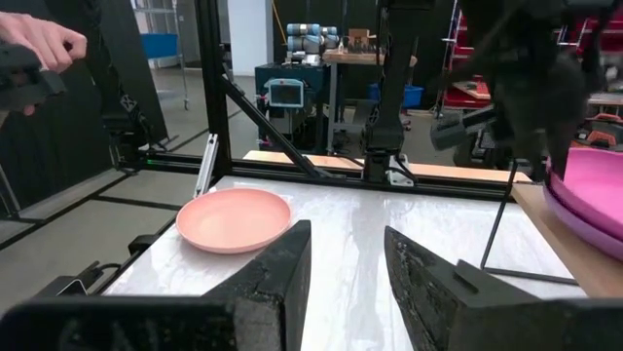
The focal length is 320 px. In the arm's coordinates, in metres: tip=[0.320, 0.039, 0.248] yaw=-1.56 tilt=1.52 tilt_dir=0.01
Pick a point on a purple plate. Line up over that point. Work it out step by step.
Purple plate: at (606, 243)
Spot straight below the gripper: below the picture
Error right in the picture ≈ 0.237 m
Error up in the picture ≈ 0.125 m
Picture right, in the arm's axes = (cos(yaw), sin(yaw)) = (cos(-1.56), sin(-1.56)) = (0.011, -1.000)
Picture up, in the arm's axes = (-sin(yaw), cos(yaw)) = (1.000, 0.011)
Move = error right × picture right + error up × picture up = 0.237 × (0.011, -1.000) + 0.125 × (1.000, 0.011) = (0.128, -0.236) m
New position = tip + move = (0.320, 0.039) + (0.128, -0.236) = (0.448, -0.197) m
Distance to move = √(0.128² + (-0.236)²) = 0.268 m
Lined up before the move (within 0.02 m)? 0.268 ≥ 0.02, so no
